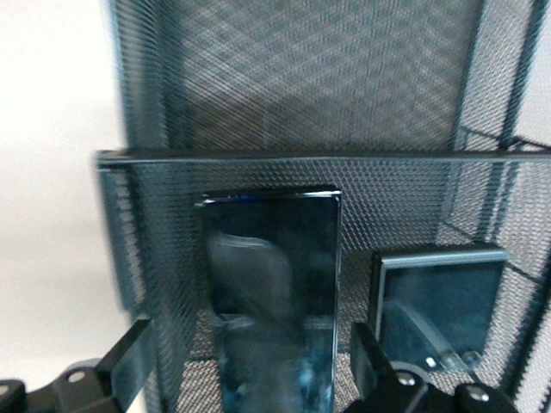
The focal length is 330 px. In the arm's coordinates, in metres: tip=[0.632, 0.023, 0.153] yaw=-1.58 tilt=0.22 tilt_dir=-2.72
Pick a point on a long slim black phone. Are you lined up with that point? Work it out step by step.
Long slim black phone: at (271, 292)
Spot straight below the gripper: (253, 295)
Gap right in the picture ≈ 0.010 m
Gap up in the picture ≈ 0.000 m
Picture right, in the arm's axes = (cos(yaw), sin(yaw)) = (cos(-1.58), sin(-1.58)) = (-0.009, -1.000)
Picture up, in the arm's axes = (-sin(yaw), cos(yaw)) = (1.000, -0.009)
Move = gap right * picture right + gap up * picture up = 0.010 * (-0.009, -1.000) + 0.000 * (1.000, -0.009) = (0.000, -0.010) m
Goal = tip + move = (0.632, 0.023) + (0.000, -0.010) = (0.632, 0.013) m
Length of the move = sqrt(0.000^2 + (-0.010)^2) = 0.010 m
Lined up (within 0.02 m)? 0.010 < 0.02, so yes
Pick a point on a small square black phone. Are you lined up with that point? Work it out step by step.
Small square black phone: at (439, 306)
Spot straight below the gripper: (253, 295)
Gap right in the picture ≈ 0.112 m
Gap up in the picture ≈ -0.014 m
Picture right, in the arm's axes = (cos(yaw), sin(yaw)) = (cos(-1.58), sin(-1.58)) = (-0.009, -1.000)
Picture up, in the arm's axes = (-sin(yaw), cos(yaw)) = (1.000, -0.009)
Move = gap right * picture right + gap up * picture up = 0.112 * (-0.009, -1.000) + (-0.014) * (1.000, -0.009) = (-0.015, -0.112) m
Goal = tip + move = (0.632, 0.023) + (-0.015, -0.112) = (0.617, -0.089) m
Length of the move = sqrt((-0.015)^2 + (-0.112)^2) = 0.113 m
Lined up (within 0.02 m)? 0.113 >= 0.02, so no
